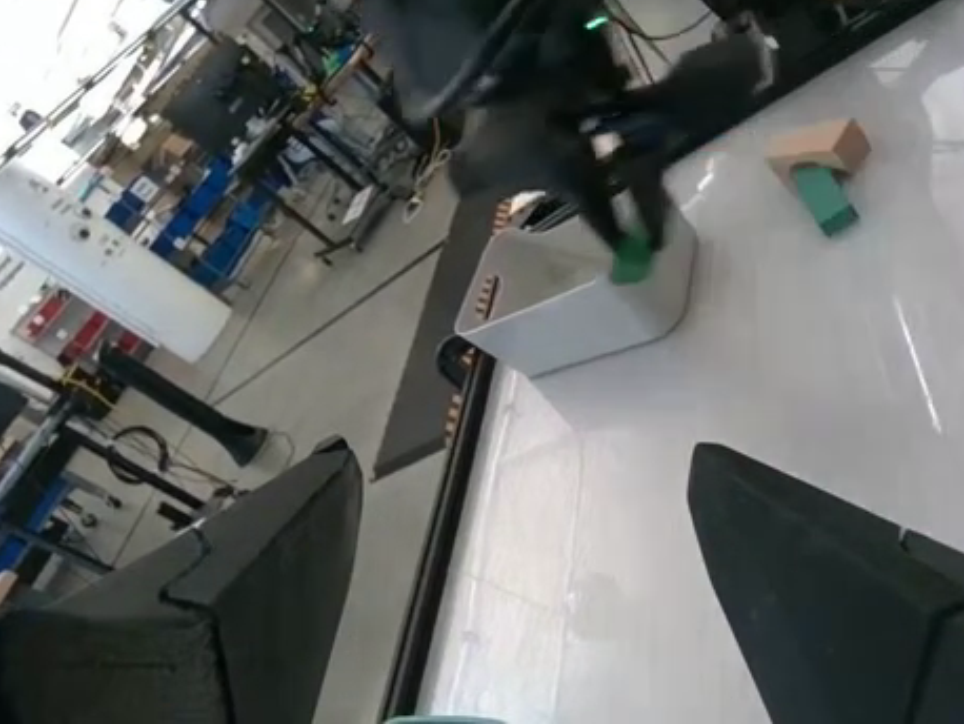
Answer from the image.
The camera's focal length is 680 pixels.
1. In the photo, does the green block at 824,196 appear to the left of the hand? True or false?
False
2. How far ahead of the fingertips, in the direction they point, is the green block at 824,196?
37.9 centimeters
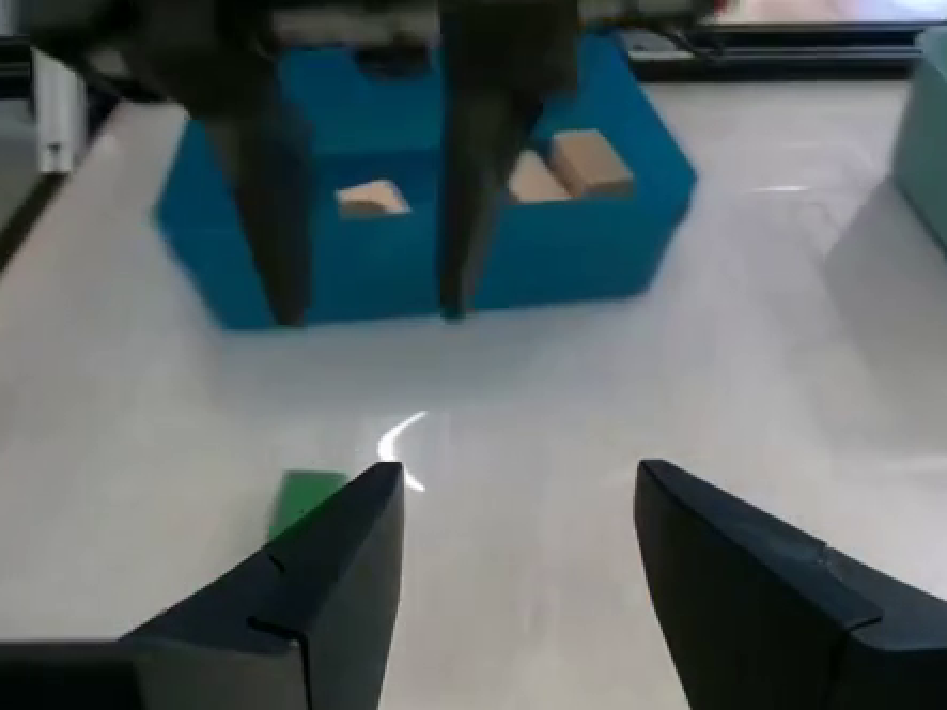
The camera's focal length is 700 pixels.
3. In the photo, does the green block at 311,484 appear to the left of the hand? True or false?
True
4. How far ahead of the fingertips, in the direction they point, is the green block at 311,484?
14.8 centimeters
